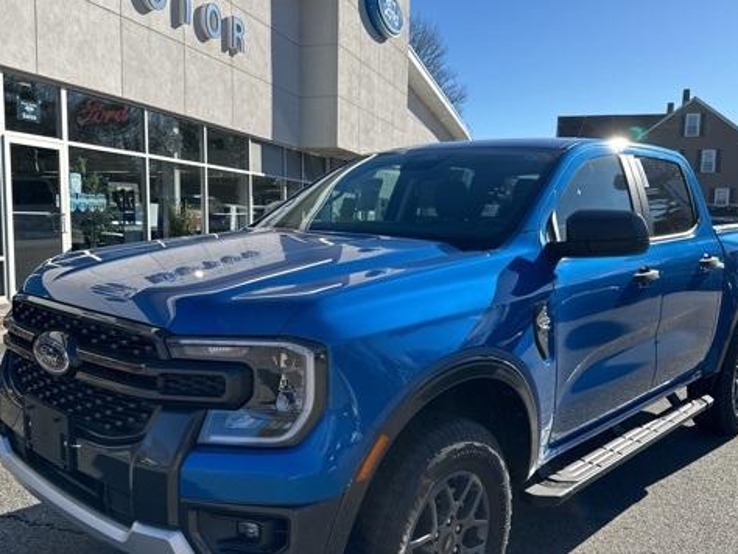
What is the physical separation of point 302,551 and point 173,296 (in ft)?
2.75

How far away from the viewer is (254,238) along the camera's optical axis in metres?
3.36

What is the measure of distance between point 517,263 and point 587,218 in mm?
348

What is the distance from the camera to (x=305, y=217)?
3865 millimetres

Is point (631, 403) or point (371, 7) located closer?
point (631, 403)

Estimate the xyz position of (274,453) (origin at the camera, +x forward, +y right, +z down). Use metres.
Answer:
(2.01, -0.26, 0.50)

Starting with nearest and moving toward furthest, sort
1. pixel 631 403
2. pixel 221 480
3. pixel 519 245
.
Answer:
pixel 221 480 < pixel 519 245 < pixel 631 403

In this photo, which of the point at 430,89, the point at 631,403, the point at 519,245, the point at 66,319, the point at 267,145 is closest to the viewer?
the point at 66,319

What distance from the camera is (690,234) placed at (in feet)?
14.4

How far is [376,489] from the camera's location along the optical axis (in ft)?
7.29

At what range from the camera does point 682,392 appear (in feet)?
19.0

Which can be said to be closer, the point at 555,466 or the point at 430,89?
the point at 555,466

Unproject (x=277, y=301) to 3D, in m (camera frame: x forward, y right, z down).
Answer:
(2.10, -0.27, 0.07)

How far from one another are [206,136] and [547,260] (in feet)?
45.3

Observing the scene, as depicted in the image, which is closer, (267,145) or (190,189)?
(190,189)

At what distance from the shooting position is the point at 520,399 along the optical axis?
8.94ft

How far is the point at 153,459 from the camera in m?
2.06

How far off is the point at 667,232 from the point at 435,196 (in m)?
1.54

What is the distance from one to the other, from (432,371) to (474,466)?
0.47 metres

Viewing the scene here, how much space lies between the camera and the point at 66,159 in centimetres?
1138

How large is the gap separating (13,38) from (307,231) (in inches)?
343

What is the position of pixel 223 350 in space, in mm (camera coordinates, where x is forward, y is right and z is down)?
(2044, -414, 210)

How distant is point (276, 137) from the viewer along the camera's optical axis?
18.5 m
